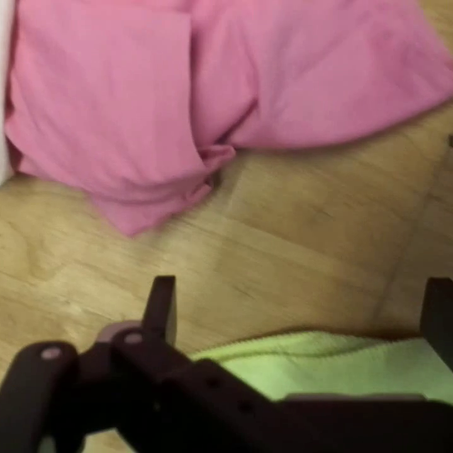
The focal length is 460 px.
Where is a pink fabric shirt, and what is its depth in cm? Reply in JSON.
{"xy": [157, 83], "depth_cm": 18.4}
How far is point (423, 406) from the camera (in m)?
0.09
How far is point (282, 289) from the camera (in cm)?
24.8
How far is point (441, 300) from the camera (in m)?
0.15
